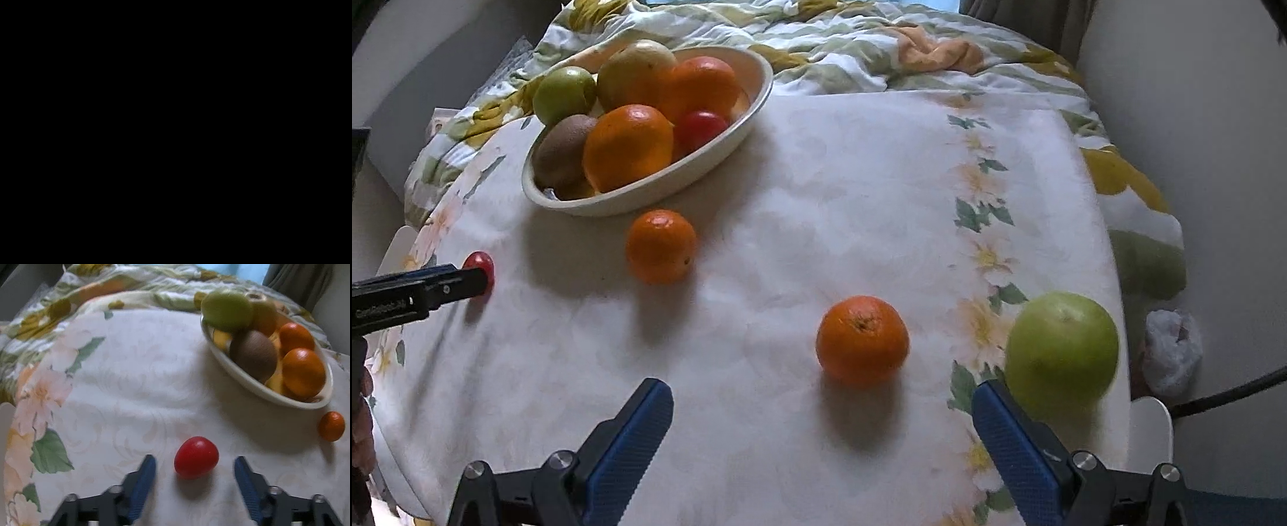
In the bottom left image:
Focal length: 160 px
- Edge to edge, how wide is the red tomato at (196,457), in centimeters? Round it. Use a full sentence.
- In reality, the red tomato at (196,457) is 4 centimeters wide.
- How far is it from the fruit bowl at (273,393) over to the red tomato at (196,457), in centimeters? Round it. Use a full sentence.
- The fruit bowl at (273,393) and the red tomato at (196,457) sit about 8 centimeters from each other.
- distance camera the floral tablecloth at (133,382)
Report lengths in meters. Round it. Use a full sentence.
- The distance from the camera to the floral tablecloth at (133,382) is 0.16 meters.
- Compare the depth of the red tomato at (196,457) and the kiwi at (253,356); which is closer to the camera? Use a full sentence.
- Between the red tomato at (196,457) and the kiwi at (253,356), the one that comes first in depth is the red tomato.
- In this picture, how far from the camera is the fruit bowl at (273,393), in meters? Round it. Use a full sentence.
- The distance between the lens and the fruit bowl at (273,393) is 0.13 meters.
